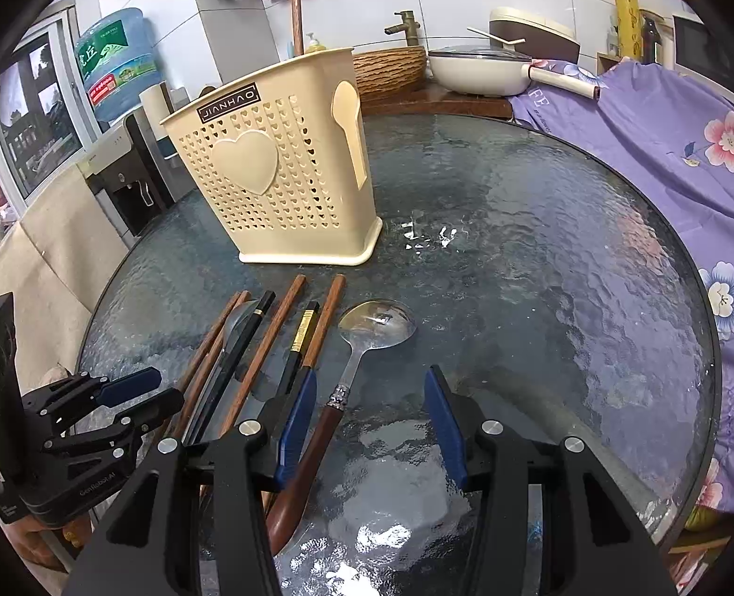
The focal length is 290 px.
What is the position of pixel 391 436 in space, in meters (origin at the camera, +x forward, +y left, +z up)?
(0.139, -0.013, -0.072)

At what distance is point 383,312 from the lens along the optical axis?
18.4 cm

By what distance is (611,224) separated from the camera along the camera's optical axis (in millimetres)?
206

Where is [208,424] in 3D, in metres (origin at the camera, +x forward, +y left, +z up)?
(0.156, 0.104, -0.083)

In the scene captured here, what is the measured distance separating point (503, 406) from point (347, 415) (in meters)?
0.086

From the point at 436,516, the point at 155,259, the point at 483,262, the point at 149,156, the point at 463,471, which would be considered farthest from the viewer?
the point at 149,156

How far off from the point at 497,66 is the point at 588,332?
2.154ft

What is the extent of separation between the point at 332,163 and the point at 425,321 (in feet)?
0.378

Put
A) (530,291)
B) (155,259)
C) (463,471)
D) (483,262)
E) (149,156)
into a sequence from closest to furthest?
(463,471), (530,291), (483,262), (155,259), (149,156)

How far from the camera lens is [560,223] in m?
0.217

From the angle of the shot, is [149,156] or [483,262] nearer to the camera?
[483,262]

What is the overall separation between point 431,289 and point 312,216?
100mm

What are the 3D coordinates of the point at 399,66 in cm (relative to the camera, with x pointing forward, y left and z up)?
(56.9, -8.3, 60.1)

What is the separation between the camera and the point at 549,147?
332mm

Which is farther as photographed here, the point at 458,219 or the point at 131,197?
the point at 131,197

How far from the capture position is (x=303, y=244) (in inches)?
8.86

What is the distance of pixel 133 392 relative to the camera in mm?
155

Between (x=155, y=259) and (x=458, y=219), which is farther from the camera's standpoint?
(x=155, y=259)

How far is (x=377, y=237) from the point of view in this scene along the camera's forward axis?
0.245 metres

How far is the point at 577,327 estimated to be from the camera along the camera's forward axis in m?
0.152

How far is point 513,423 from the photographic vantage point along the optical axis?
12.8cm

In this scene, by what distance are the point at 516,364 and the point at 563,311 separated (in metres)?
0.057

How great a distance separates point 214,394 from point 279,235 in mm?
133
